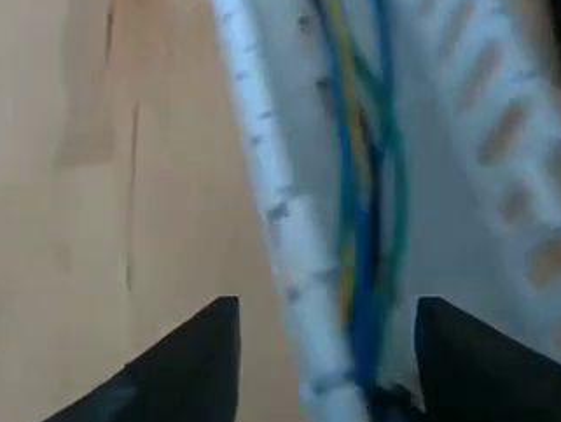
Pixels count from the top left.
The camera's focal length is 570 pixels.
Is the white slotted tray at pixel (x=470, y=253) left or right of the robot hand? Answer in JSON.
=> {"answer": "right"}
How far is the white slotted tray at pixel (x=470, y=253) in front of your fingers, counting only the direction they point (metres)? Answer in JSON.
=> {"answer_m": 0.030}
